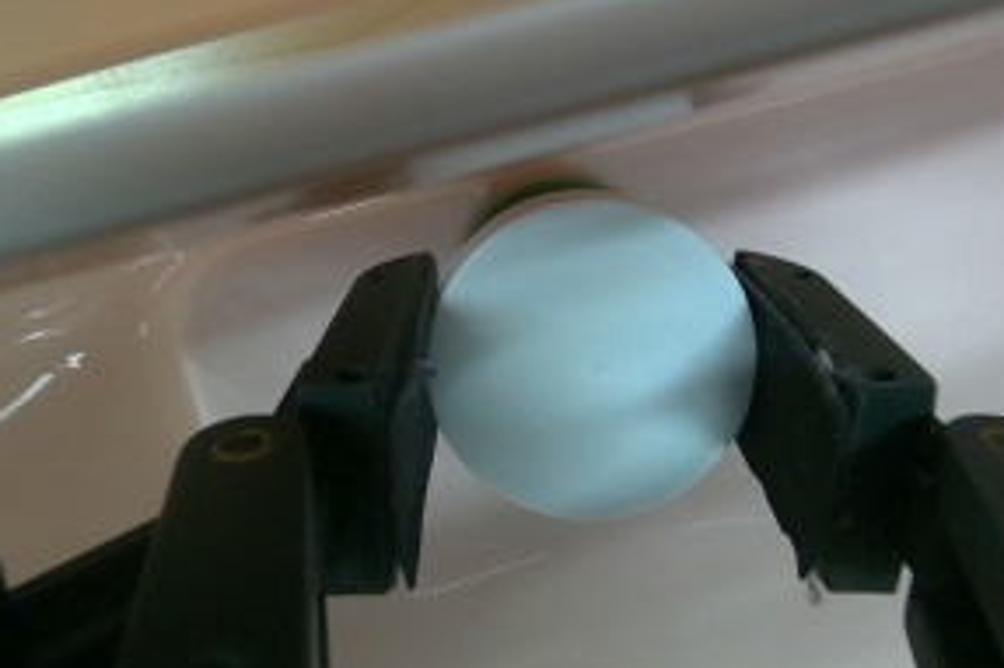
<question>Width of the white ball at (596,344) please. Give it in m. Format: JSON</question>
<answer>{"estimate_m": 0.038}</answer>
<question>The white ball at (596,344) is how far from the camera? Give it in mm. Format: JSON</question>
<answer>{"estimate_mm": 87}</answer>
